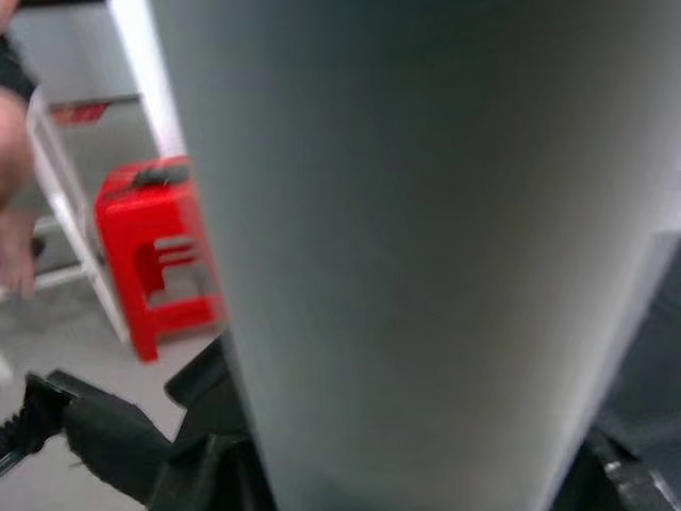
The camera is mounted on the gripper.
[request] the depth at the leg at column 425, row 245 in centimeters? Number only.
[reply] 4.3
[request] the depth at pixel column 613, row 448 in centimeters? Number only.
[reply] 6.4
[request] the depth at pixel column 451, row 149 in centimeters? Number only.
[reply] 3.9
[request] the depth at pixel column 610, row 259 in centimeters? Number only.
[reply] 4.6
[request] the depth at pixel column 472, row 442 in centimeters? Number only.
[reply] 5.6
